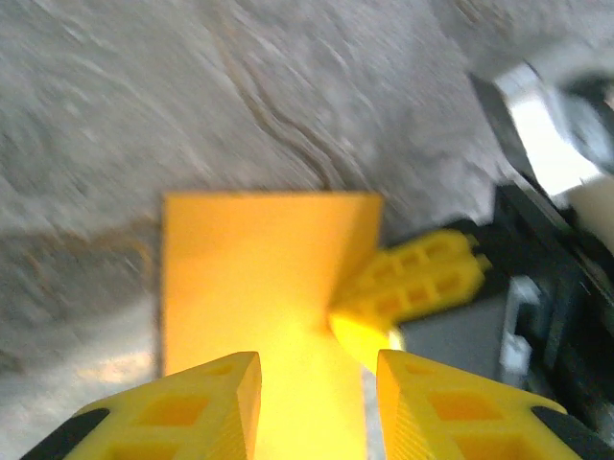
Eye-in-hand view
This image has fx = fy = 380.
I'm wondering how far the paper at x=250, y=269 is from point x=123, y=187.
approx. 49 millimetres

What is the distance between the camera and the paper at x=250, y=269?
approx. 131 millimetres

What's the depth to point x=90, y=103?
approx. 91 millimetres

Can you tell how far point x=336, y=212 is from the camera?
approx. 153 millimetres

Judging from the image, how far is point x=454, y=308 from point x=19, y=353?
approx. 122 millimetres

